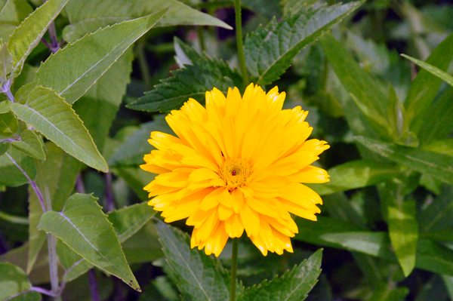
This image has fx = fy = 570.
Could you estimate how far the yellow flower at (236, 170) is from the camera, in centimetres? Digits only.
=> 23.5
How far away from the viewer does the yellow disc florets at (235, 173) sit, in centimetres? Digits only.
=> 23.4
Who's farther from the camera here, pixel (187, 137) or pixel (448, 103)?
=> pixel (448, 103)
